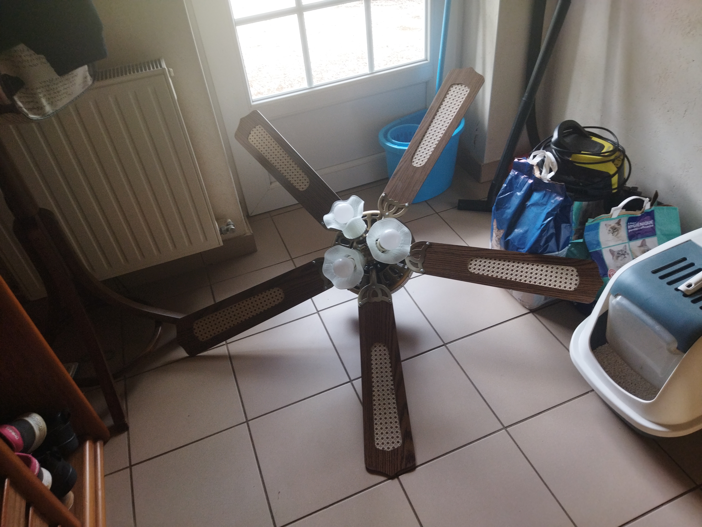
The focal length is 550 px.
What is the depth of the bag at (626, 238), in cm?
170.7
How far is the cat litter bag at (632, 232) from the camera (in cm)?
170.7
